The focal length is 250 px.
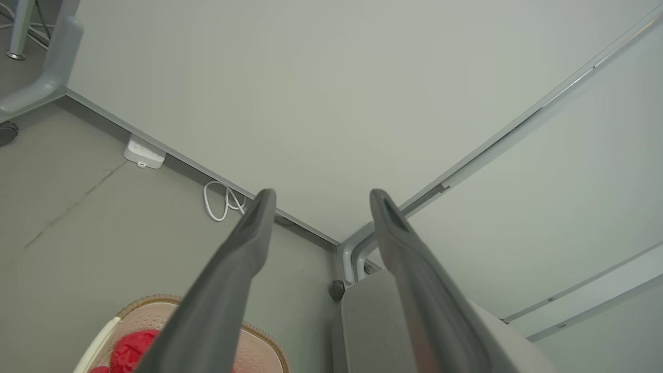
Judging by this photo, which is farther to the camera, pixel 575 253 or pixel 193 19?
pixel 575 253

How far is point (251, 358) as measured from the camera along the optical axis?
0.452 metres

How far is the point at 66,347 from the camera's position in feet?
1.186

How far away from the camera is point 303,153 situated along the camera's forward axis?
2.384ft

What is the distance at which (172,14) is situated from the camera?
510mm

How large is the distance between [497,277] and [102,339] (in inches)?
56.05

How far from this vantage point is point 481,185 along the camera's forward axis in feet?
2.766

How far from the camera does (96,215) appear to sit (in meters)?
0.519

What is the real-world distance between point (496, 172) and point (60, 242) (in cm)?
112.0

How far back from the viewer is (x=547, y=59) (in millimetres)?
615

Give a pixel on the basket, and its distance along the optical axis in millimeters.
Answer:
(150, 303), 363 millimeters

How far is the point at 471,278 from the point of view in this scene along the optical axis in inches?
46.22

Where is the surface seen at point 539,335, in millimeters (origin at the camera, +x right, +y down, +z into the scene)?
(1097, 830, 1263)

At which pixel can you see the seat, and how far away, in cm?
(372, 321), 58.5 cm

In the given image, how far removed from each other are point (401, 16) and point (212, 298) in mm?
647

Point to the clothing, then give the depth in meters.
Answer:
(132,347), 0.373 meters

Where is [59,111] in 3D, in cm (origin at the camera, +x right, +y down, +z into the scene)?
(-69.3, -16.9, 60.2)

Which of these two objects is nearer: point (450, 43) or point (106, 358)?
point (106, 358)

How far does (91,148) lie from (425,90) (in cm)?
85.5

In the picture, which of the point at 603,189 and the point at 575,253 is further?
the point at 575,253
